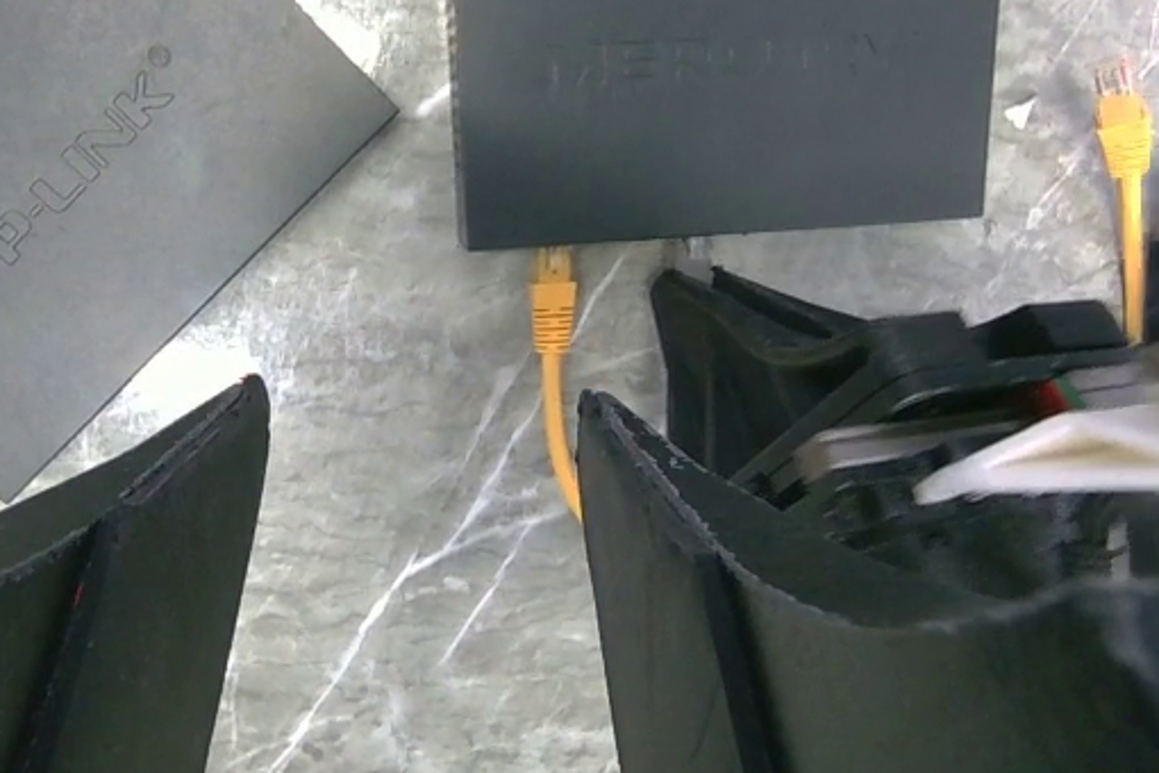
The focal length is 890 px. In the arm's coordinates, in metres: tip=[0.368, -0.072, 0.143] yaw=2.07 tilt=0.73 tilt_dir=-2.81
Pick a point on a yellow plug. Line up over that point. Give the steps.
Yellow plug: at (1123, 114)
Spot straight below the gripper: (378, 288)
Offset right in the image ≈ 0.236 m
Offset up in the image ≈ 0.057 m
Image right, in the arm's axes = (cos(yaw), sin(yaw)) = (cos(2.07), sin(2.07)) = (-0.479, 0.878)
Image up, in the arm's axes = (-sin(yaw), cos(yaw)) = (-0.878, -0.479)
Move = offset right × image right + offset up × image up = 0.236 × (-0.479, 0.878) + 0.057 × (-0.878, -0.479) = (-0.163, 0.180) m
Goal = tip + move = (0.368, -0.072) + (-0.163, 0.180) = (0.205, 0.108) m
Length of the move = √((-0.163)² + 0.180²) = 0.243 m
Lined up to begin with (within 0.02 m)? 0.243 ≥ 0.02, so no
